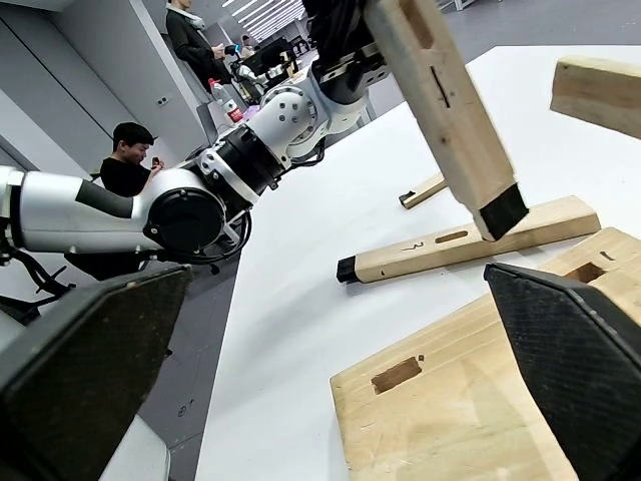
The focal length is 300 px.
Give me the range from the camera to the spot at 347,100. about 29.2 cm
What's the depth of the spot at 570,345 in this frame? about 6.4 cm
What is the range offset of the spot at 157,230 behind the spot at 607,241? about 6.7 cm
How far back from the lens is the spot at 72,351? about 5.3 cm
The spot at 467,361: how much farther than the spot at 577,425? about 13.8 cm
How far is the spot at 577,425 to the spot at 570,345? about 1.6 cm
